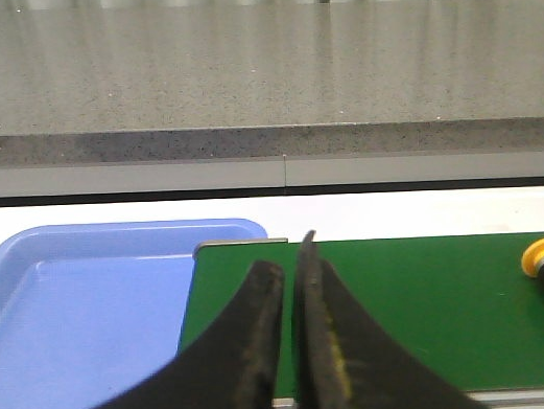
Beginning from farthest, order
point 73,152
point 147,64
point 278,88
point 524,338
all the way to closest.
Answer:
point 147,64 → point 278,88 → point 73,152 → point 524,338

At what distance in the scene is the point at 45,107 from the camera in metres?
0.650

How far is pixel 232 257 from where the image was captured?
0.426 m

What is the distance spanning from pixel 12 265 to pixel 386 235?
1.240ft

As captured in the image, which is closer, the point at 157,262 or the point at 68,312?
the point at 68,312

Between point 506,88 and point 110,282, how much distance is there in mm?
534

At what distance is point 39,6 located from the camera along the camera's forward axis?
3.653 ft

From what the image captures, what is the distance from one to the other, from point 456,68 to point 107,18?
70.3cm

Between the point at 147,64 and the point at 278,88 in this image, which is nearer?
the point at 278,88

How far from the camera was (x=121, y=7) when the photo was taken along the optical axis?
1.116m

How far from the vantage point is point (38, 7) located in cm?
111.1

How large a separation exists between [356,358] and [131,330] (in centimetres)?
41.2

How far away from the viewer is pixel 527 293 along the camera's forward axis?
37.5 cm

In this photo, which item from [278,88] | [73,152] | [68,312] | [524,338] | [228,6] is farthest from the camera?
[228,6]

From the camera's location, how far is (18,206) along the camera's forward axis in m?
0.642

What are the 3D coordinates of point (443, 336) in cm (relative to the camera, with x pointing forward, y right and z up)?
(34.8, 11.5, -8.8)

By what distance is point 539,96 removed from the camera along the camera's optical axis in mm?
619

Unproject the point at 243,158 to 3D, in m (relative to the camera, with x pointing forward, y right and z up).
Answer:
(0.608, -0.034, 0.055)

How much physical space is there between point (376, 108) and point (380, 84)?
8.8 cm

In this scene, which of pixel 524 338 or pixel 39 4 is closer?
pixel 524 338

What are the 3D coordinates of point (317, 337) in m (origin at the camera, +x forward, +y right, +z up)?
(0.084, 0.007, -0.021)

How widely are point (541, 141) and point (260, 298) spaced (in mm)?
592

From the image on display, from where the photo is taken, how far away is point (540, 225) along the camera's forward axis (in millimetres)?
558
